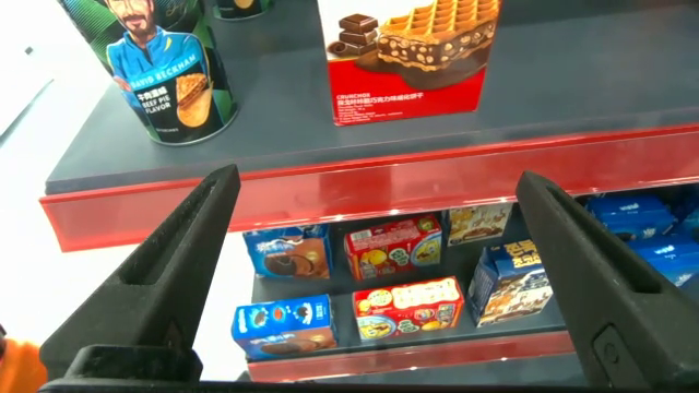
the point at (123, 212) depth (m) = 0.222
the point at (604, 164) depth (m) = 0.224
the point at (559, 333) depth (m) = 0.496
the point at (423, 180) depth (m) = 0.224
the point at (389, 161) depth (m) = 0.216
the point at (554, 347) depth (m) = 0.514
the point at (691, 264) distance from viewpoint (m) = 0.462
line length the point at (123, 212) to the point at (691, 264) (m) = 0.641
